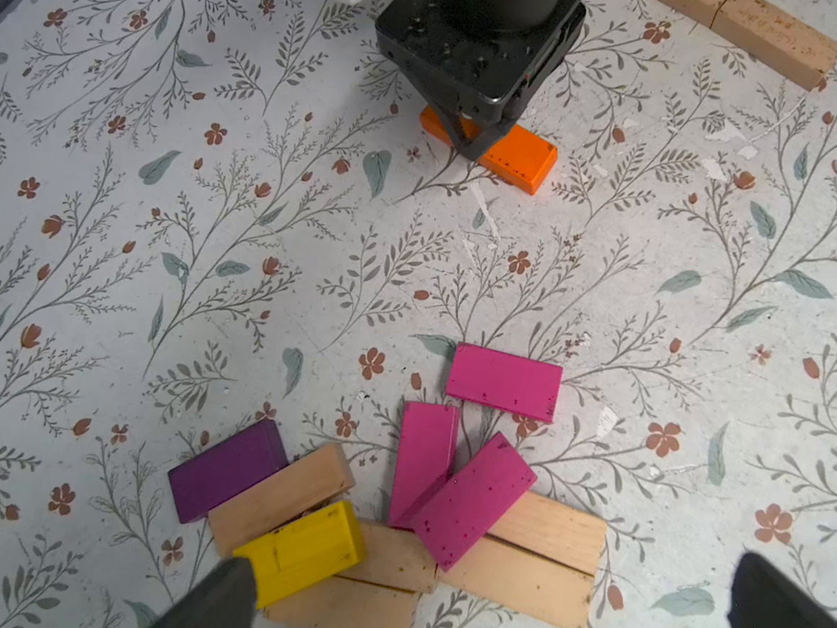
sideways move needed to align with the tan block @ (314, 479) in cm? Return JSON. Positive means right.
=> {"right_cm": -9.3}
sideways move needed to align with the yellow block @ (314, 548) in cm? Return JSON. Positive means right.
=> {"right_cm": -8.4}
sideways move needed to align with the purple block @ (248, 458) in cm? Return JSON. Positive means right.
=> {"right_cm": -13.1}
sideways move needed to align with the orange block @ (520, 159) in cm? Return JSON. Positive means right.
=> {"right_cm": 2.0}
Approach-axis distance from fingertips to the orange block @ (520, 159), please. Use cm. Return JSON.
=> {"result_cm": 23.8}
